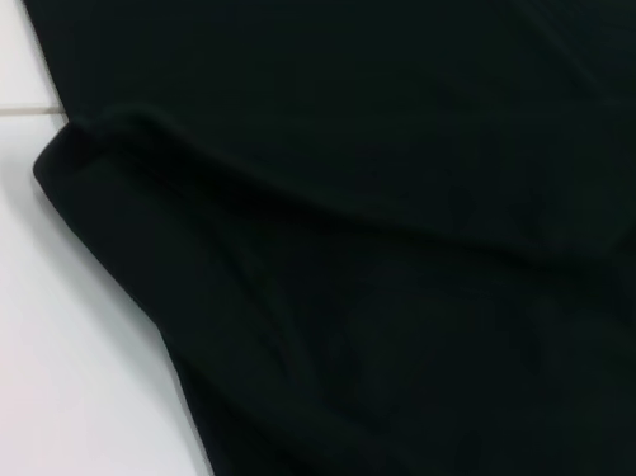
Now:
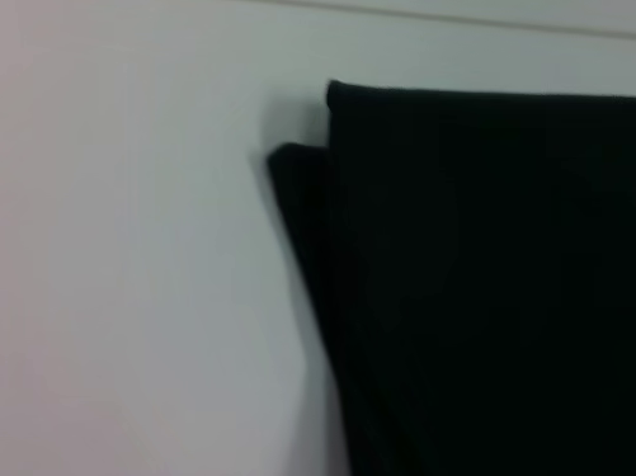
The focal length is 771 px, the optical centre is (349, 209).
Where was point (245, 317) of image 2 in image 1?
out of view
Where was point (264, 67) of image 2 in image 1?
[29, 189]
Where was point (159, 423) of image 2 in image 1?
out of view
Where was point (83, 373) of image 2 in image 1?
out of view
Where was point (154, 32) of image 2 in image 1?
out of view
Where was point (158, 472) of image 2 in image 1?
out of view
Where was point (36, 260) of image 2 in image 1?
out of view
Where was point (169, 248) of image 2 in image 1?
out of view
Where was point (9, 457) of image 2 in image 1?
out of view
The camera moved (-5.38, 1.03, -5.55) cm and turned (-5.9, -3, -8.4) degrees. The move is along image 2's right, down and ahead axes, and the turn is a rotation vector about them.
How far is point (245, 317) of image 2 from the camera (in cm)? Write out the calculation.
Same point in image 1: out of view, so can't triangulate
Estimated depth ~ 24.8 cm
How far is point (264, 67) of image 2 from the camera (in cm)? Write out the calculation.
Same point in image 1: (29, 189)
Lens distortion: small
Corrected for the turn = (29, 189) rotated by (5.9, 3, 8.4) degrees = (84, 67)
Parallax in x = 84 - 264 = -180 px
Pixels from centre = 84 - 349 = -265 px
Depth = (focal length * move right - pixels from centre * move ahead) / parallax = (771 * (-5.38) - (-265) * (-5.55)) / (-180) = (-4147.98 - 1470.75) / (-180) = -5618.73 / (-180) = 31.2 cm
